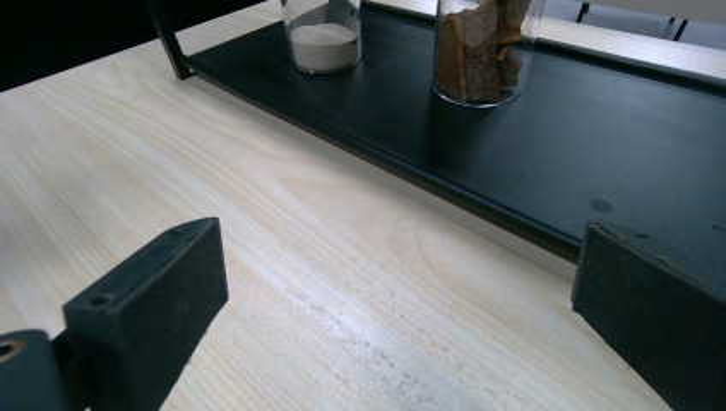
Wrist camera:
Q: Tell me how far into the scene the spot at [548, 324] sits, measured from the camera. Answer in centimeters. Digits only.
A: 15.1
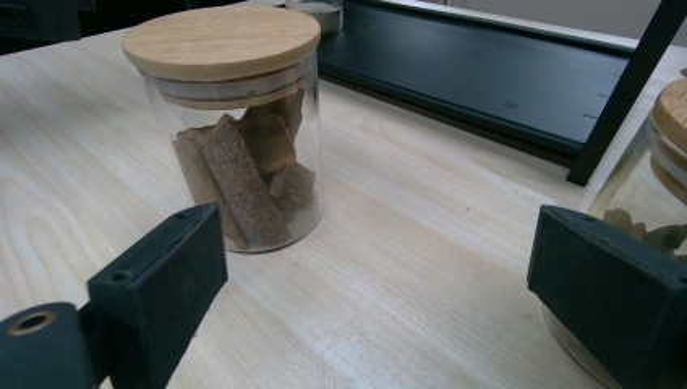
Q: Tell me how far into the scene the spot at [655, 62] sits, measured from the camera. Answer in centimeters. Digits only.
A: 14.9
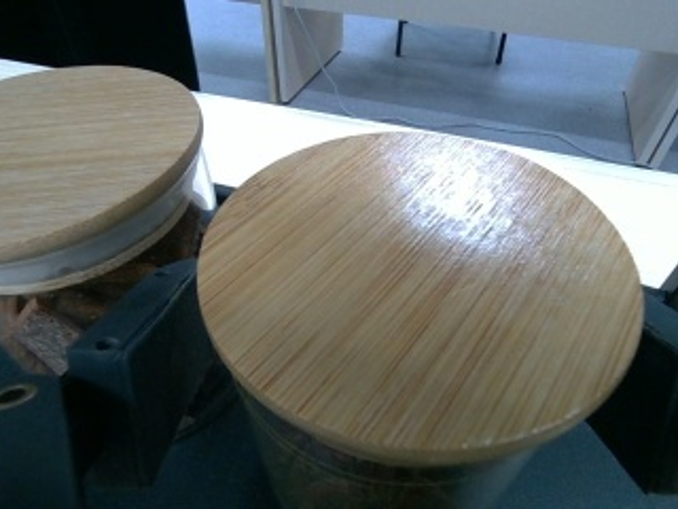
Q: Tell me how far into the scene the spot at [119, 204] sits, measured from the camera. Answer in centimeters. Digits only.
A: 7.9
